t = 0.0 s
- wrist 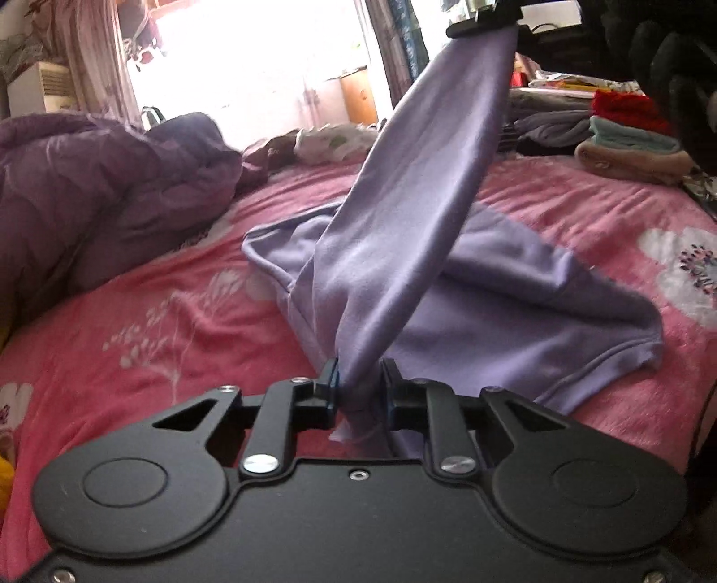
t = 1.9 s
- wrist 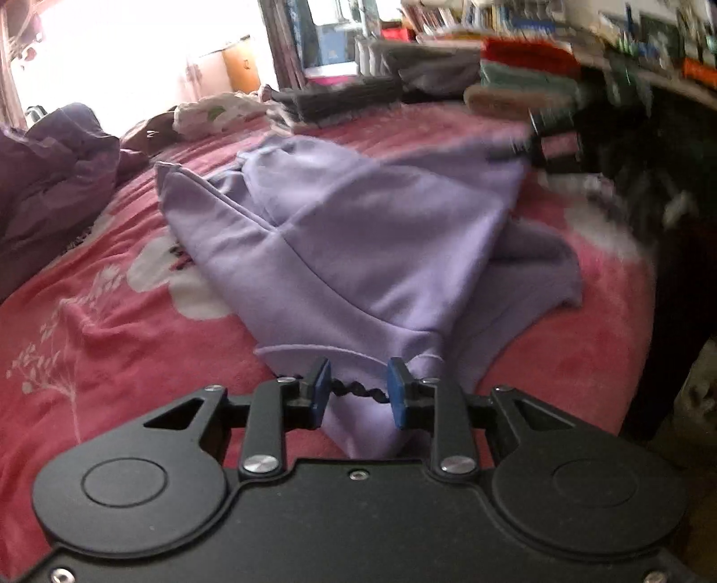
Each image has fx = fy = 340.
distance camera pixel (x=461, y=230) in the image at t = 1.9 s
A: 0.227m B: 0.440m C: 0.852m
A
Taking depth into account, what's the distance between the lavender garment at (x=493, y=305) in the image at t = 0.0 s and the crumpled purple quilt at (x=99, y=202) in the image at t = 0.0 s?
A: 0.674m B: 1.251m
A
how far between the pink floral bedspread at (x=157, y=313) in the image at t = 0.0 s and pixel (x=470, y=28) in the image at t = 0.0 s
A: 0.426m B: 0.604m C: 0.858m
A
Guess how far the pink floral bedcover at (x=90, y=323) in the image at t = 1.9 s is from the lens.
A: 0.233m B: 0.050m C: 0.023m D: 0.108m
A
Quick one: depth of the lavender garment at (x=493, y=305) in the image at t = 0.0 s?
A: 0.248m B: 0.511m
A
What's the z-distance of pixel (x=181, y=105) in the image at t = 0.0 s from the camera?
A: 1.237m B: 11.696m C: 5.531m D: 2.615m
D
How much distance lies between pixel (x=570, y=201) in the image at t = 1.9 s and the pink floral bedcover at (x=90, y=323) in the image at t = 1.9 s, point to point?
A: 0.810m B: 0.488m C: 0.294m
B
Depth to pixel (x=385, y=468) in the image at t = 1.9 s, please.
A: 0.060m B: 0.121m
A
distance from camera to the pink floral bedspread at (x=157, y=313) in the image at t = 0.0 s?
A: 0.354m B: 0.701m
A
